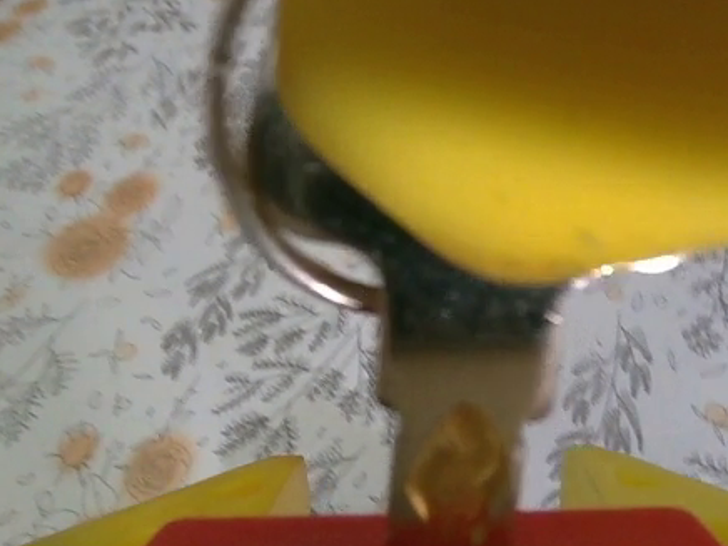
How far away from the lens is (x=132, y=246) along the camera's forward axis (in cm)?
36.5

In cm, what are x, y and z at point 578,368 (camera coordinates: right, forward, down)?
(9.8, 29.1, 4.3)

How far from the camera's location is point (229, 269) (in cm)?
34.8

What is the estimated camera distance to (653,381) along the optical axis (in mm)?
283

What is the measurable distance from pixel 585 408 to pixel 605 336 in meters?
0.040

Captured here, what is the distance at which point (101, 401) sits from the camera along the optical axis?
12.09 inches

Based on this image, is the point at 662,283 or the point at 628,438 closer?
the point at 628,438

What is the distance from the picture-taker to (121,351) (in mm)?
323

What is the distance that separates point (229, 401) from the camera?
0.300 meters

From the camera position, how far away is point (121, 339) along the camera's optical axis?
0.327m

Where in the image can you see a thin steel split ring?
(221, 146)

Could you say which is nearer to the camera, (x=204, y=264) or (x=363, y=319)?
(x=363, y=319)

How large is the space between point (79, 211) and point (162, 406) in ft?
0.480

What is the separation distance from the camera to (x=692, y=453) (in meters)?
0.261

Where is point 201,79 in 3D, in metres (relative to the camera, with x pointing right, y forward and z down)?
(-0.113, 0.459, -0.135)

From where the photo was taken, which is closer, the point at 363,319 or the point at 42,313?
the point at 363,319

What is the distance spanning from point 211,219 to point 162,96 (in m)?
0.131

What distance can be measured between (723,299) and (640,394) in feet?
0.238
